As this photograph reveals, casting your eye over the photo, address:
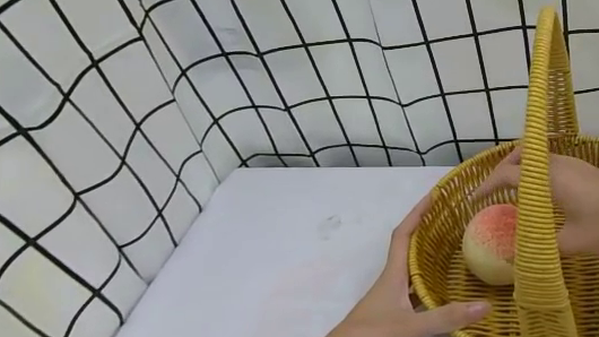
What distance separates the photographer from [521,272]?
28.2 centimetres

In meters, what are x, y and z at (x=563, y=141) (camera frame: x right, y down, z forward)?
(0.251, -0.024, 0.496)

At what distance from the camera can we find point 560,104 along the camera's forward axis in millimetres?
472

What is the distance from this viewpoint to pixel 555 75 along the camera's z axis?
0.443 metres

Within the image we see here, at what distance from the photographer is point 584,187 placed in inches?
12.99

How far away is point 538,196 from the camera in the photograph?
0.867 ft

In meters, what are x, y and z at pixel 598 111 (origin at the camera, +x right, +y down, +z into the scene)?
(0.329, -0.065, 0.558)

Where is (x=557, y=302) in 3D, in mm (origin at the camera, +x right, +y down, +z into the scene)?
(136, 83, 285)

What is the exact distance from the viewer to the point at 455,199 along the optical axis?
0.525m

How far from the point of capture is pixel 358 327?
1.401 ft

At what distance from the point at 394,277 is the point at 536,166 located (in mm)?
216

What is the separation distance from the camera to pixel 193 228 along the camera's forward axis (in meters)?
0.688

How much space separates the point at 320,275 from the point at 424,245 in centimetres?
13.3

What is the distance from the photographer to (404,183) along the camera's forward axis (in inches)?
26.03

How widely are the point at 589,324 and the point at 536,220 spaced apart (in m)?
0.239
